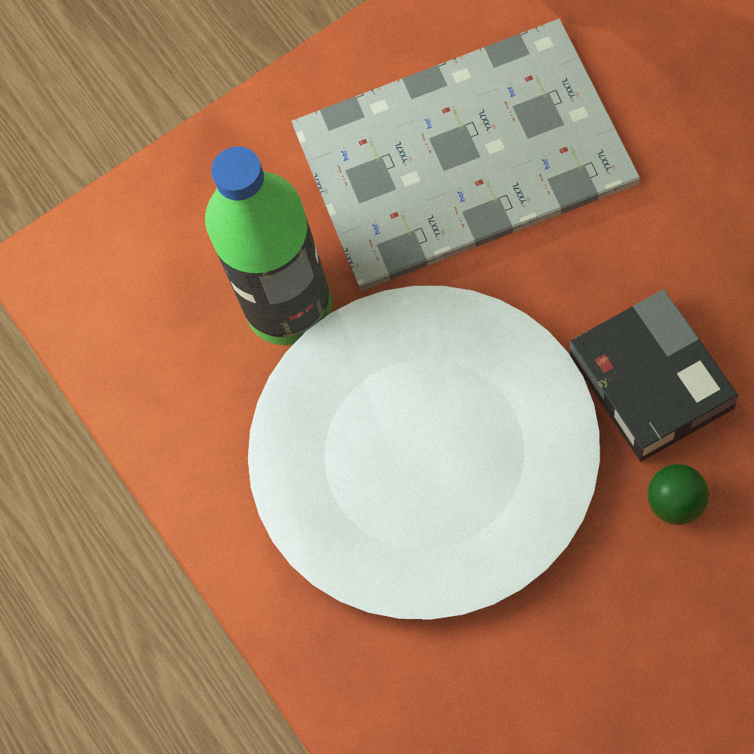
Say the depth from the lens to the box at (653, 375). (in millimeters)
1085
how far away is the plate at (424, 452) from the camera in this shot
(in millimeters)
1107
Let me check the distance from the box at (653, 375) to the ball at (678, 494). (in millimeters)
88
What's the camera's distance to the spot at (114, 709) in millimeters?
1916
